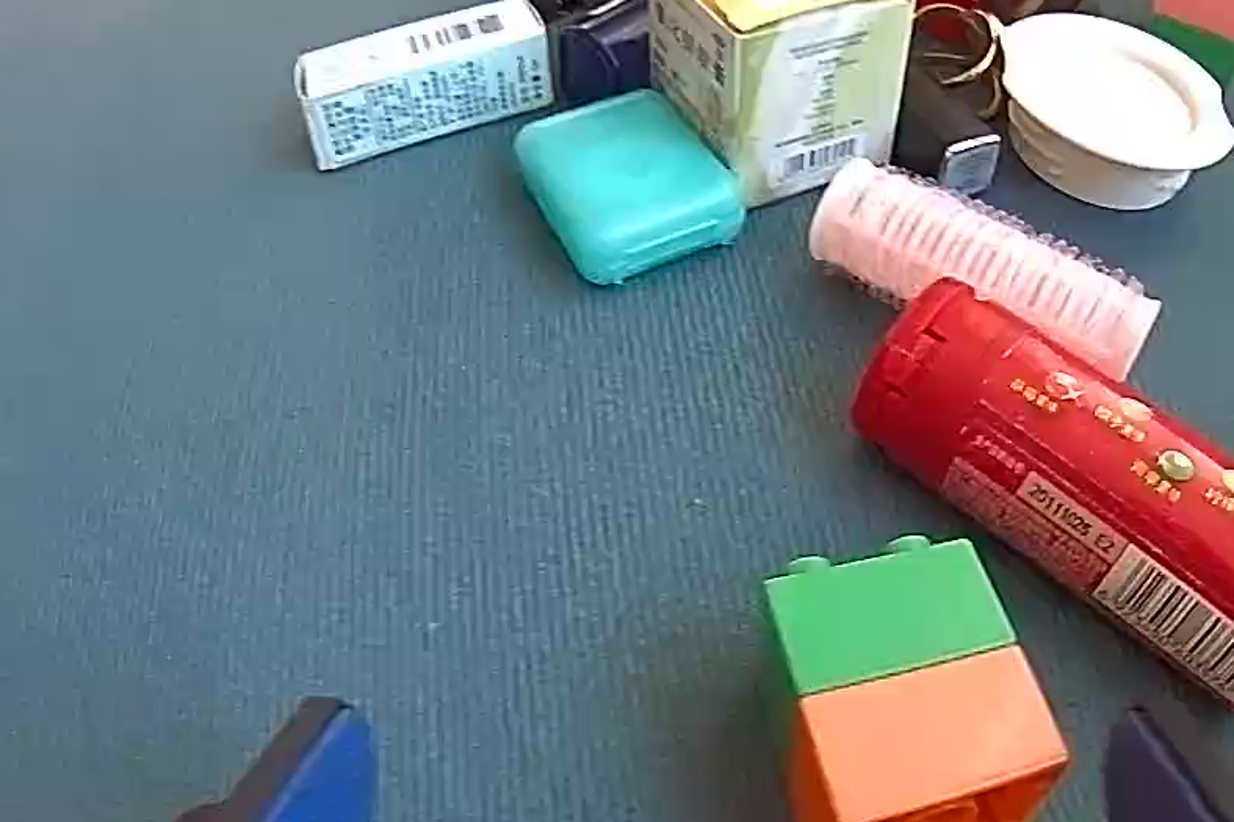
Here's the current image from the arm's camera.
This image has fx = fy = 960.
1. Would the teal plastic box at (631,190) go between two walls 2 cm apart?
no
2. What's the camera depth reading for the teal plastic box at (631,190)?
20.3 cm
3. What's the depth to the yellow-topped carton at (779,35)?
18.4 cm
